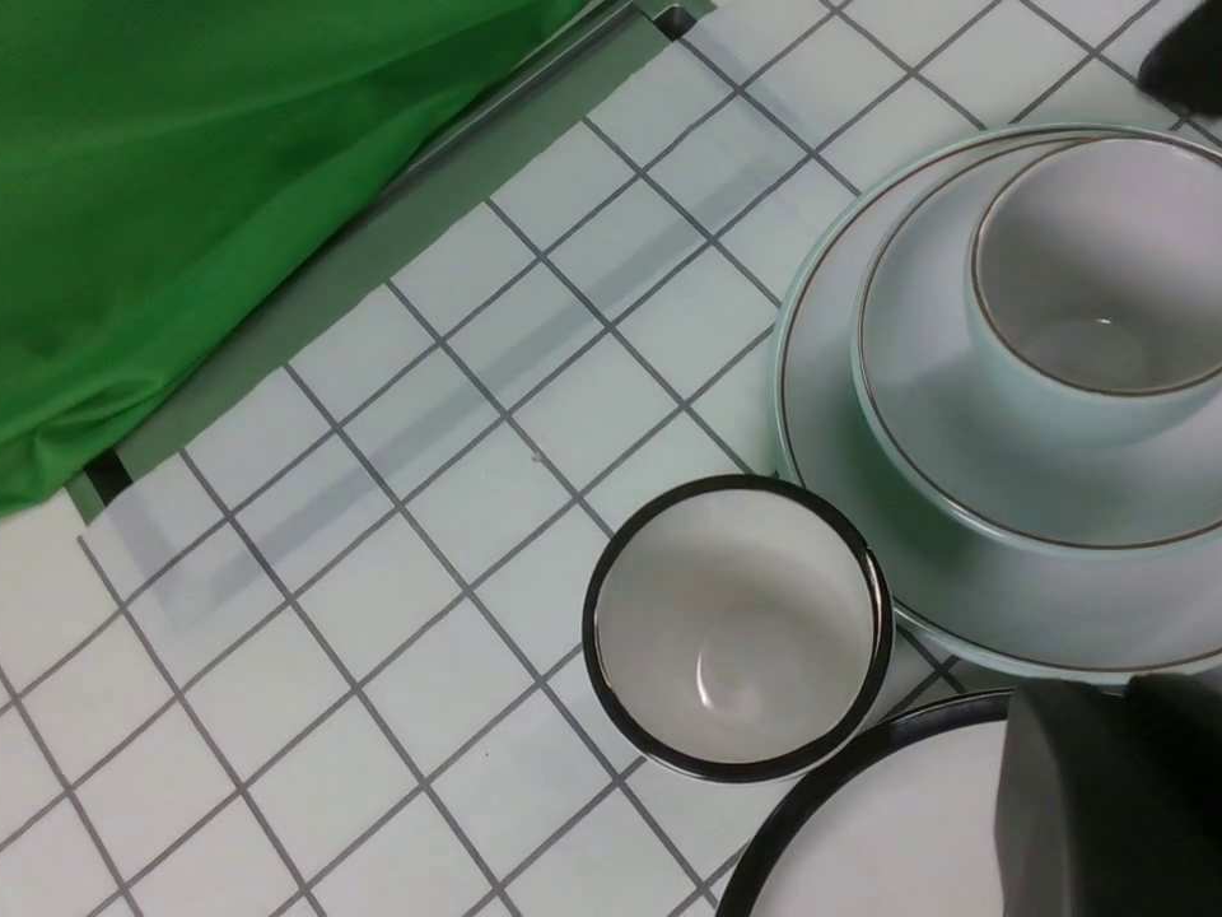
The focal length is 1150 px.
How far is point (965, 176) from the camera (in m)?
0.337
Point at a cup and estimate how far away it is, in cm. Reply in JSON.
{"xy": [735, 594], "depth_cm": 33.3}
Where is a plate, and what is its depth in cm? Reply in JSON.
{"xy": [1108, 619], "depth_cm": 32.7}
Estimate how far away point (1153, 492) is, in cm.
32.6
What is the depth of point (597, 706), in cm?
35.7
